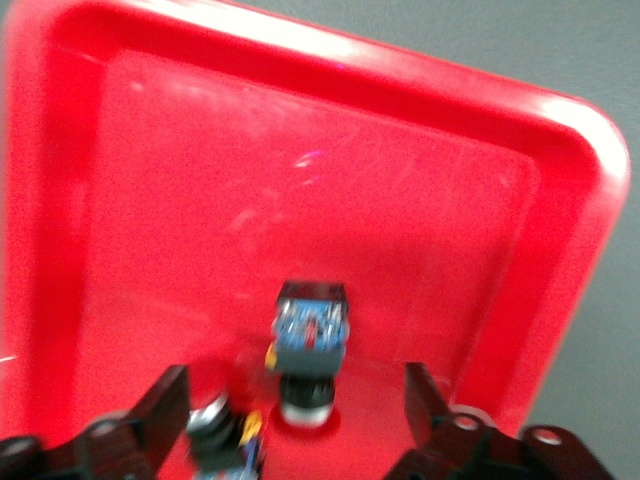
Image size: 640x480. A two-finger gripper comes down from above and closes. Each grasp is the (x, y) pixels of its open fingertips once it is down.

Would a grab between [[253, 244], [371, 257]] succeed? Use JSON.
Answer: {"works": false, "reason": "misses"}

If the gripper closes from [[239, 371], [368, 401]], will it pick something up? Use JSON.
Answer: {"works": true}

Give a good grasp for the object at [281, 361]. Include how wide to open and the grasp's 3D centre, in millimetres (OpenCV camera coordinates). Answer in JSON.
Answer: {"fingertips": [[251, 337], [357, 351]], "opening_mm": 58, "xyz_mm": [-10, 55, 212]}

